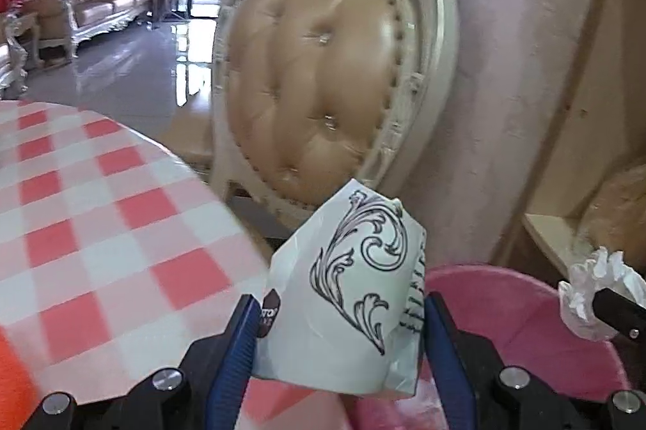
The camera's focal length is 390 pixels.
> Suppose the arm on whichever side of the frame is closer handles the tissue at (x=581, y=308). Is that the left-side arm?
no
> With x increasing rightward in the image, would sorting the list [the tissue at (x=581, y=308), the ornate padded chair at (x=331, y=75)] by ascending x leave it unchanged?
no
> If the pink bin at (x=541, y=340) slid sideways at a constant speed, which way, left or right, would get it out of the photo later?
left
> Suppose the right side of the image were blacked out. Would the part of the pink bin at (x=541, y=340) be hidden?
yes
